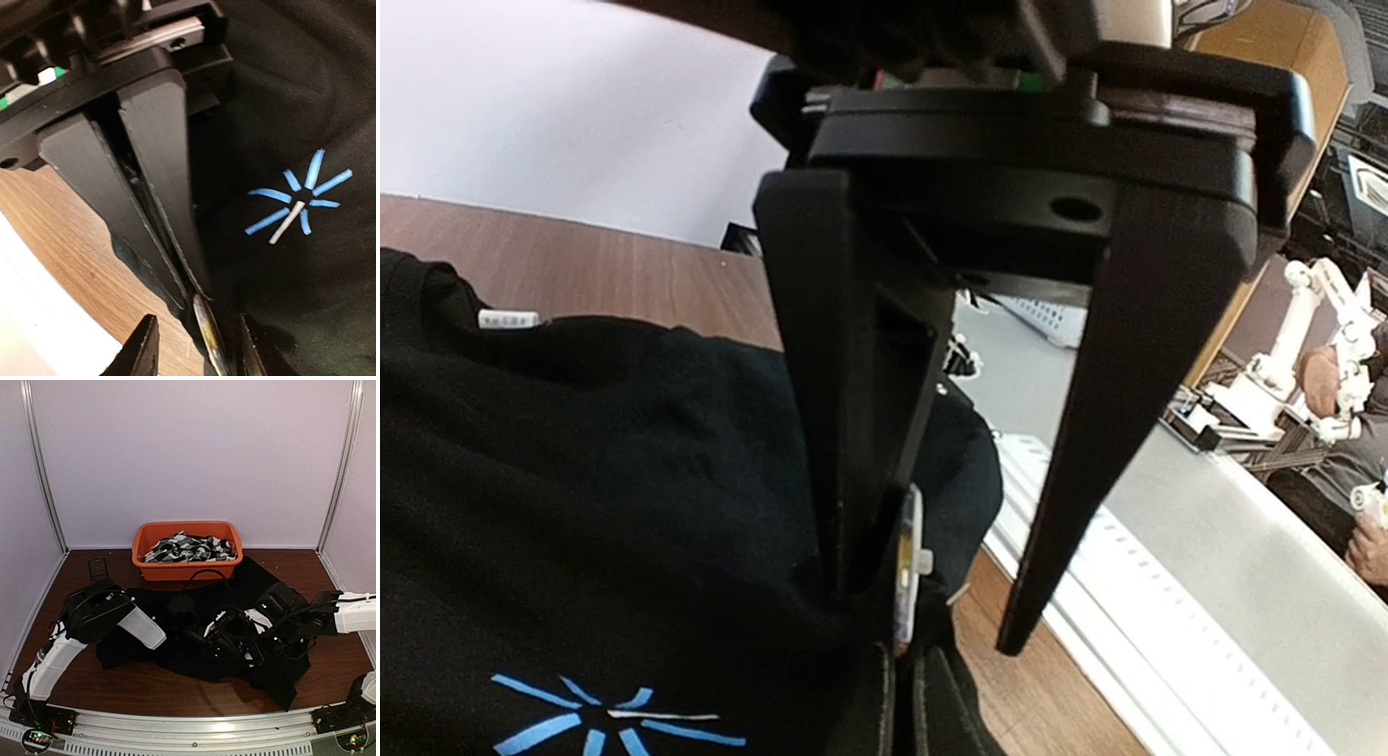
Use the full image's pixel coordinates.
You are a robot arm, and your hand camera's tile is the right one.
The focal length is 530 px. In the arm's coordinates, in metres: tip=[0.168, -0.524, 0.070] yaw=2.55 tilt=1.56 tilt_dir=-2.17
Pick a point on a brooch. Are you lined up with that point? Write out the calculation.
Brooch: at (906, 565)
Where the gripper would land if it went straight down: (902, 667)
Gap right in the image ≈ -0.006 m
Gap up in the image ≈ 0.011 m
Image right, in the arm's axes = (cos(yaw), sin(yaw)) = (cos(2.55), sin(2.55)) = (-0.830, 0.558)
Image up, in the arm's axes = (-sin(yaw), cos(yaw)) = (-0.558, -0.830)
Move = gap right × image right + gap up × image up = -0.006 × (-0.830, 0.558) + 0.011 × (-0.558, -0.830) = (-0.001, -0.012) m
New position = tip + move = (0.168, -0.524) + (-0.001, -0.012) = (0.167, -0.536) m
Length of the move = √((-0.001)² + (-0.012)²) = 0.012 m
Lined up (within 0.02 m)? 0.012 < 0.02, so yes
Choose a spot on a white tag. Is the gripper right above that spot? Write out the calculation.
White tag: at (506, 317)
Where the gripper would land if it went straight down: (902, 667)
Gap right in the image ≈ -0.175 m
Gap up in the image ≈ 0.121 m
Image right, in the arm's axes = (cos(yaw), sin(yaw)) = (cos(2.55), sin(2.55)) = (-0.830, 0.558)
Image up, in the arm's axes = (-sin(yaw), cos(yaw)) = (-0.558, -0.830)
Move = gap right × image right + gap up × image up = -0.175 × (-0.830, 0.558) + 0.121 × (-0.558, -0.830) = (0.078, -0.198) m
New position = tip + move = (0.168, -0.524) + (0.078, -0.198) = (0.246, -0.722) m
Length of the move = √(0.078² + (-0.198)²) = 0.213 m
Lined up (within 0.02 m)? 0.213 ≥ 0.02, so no
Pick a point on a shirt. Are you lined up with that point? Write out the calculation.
Shirt: at (569, 472)
Where the gripper would land if it went straight down: (902, 667)
Gap right in the image ≈ -0.105 m
Gap up in the image ≈ 0.070 m
Image right, in the arm's axes = (cos(yaw), sin(yaw)) = (cos(2.55), sin(2.55)) = (-0.830, 0.558)
Image up, in the arm's axes = (-sin(yaw), cos(yaw)) = (-0.558, -0.830)
Move = gap right × image right + gap up × image up = -0.105 × (-0.830, 0.558) + 0.070 × (-0.558, -0.830) = (0.048, -0.117) m
New position = tip + move = (0.168, -0.524) + (0.048, -0.117) = (0.216, -0.641) m
Length of the move = √(0.048² + (-0.117)²) = 0.126 m
Lined up (within 0.02 m)? 0.126 ≥ 0.02, so no
